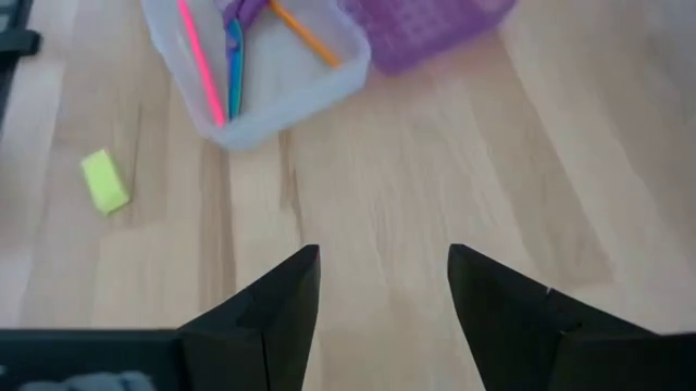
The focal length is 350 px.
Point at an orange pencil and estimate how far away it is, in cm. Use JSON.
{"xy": [306, 34], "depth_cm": 29.1}
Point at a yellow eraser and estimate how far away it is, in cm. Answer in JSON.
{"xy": [110, 197], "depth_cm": 24.5}
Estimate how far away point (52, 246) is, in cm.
23.7
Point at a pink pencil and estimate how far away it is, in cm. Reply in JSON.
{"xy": [203, 70], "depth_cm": 28.9}
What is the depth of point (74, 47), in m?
0.31
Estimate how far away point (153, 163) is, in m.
0.26
